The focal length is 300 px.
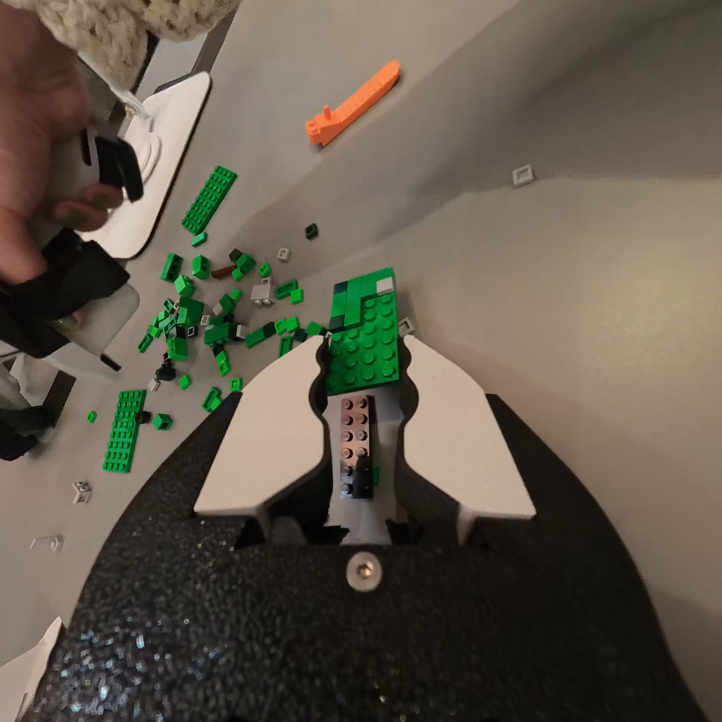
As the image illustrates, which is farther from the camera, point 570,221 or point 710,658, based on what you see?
point 570,221

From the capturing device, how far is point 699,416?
0.100 metres

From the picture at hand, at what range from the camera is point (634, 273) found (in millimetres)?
118

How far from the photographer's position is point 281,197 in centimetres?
22.9

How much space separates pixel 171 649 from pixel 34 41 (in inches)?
8.09

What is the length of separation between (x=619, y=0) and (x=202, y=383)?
0.314 meters

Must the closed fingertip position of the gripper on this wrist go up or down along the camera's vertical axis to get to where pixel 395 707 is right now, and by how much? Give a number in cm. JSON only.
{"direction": "down", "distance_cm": 5.1}

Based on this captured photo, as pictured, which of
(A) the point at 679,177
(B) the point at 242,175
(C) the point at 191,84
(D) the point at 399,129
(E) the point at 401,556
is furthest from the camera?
(C) the point at 191,84

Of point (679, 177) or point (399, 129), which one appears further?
point (399, 129)

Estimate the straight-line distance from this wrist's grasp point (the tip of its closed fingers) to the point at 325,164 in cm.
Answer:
15.2

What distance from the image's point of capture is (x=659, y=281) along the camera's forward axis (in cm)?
11.4

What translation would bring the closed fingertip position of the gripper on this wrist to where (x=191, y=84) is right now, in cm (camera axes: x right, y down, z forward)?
(-19.3, -30.6, 20.1)

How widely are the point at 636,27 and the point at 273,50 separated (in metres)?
0.294

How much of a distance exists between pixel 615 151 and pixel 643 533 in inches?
5.97

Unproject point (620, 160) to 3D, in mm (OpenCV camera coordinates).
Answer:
(111, -86, 129)

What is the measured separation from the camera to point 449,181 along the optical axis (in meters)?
0.166

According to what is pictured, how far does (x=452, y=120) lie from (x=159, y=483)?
22.0 centimetres

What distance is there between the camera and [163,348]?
252 millimetres

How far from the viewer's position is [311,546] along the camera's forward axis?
5.2 centimetres

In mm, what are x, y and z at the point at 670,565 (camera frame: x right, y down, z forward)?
(97, 64, 95)

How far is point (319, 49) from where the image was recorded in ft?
0.831

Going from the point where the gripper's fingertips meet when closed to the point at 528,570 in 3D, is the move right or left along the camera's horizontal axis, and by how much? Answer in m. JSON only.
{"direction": "right", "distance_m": 0.029}

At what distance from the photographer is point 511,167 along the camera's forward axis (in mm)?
151

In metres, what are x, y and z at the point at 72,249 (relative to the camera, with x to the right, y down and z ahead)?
(-0.160, -0.062, 0.168)

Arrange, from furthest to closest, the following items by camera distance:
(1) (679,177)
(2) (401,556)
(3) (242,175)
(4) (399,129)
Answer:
(3) (242,175), (4) (399,129), (1) (679,177), (2) (401,556)

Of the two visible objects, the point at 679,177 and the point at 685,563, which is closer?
the point at 685,563

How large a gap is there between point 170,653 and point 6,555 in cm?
43.8
